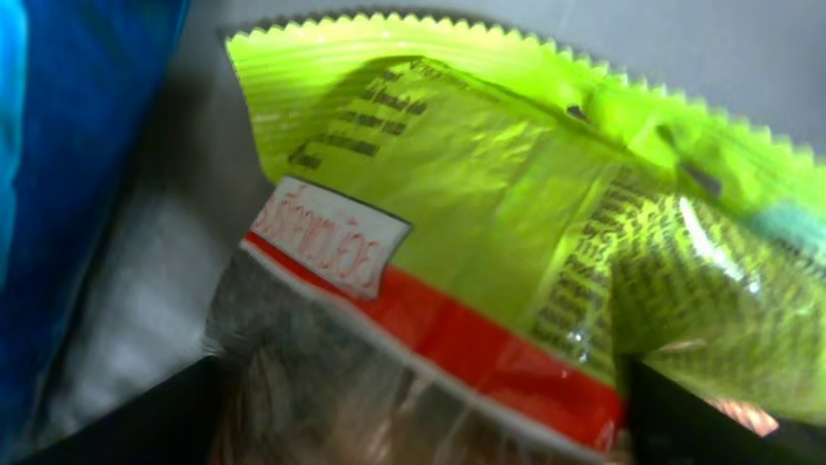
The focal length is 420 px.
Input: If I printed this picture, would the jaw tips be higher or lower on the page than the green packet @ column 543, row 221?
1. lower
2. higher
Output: 1. lower
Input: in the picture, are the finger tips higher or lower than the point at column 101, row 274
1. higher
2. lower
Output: 2. lower
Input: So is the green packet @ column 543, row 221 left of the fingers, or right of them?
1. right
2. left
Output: 1. right
